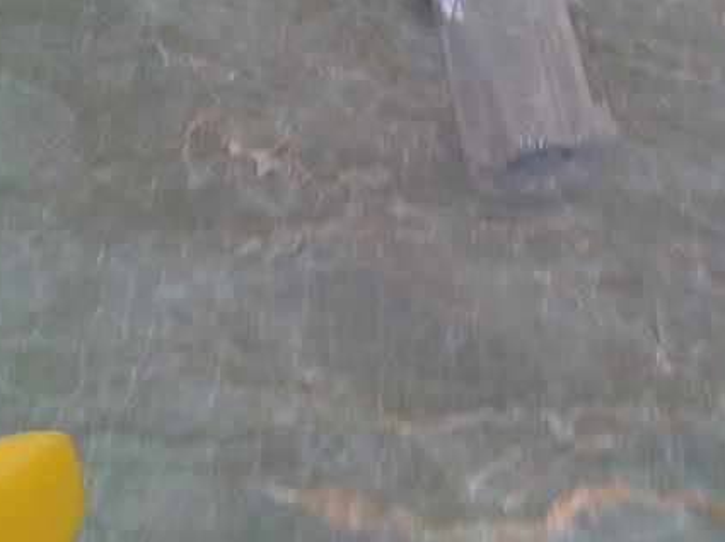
Question: Camera distance of point (x=524, y=305)?
Answer: Around 247 mm.

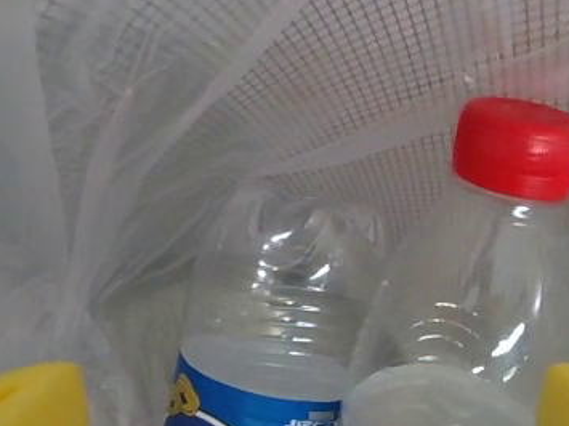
Question: Camera distance of point (x=456, y=399)?
Answer: Around 181 mm.

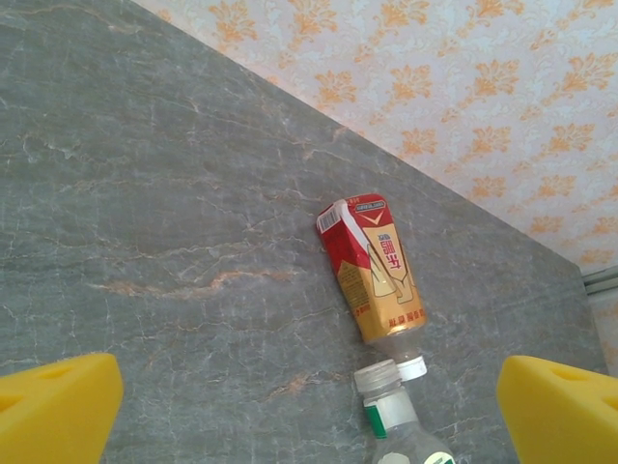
Question: Camera distance of point (x=141, y=48)?
Answer: Around 396 mm.

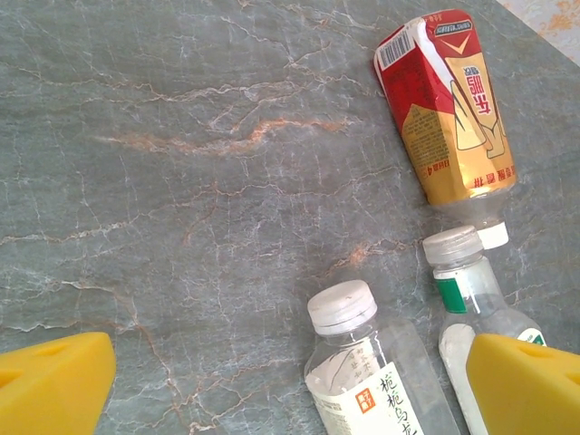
Question: Camera distance of point (x=430, y=226)?
Answer: Around 303 mm.

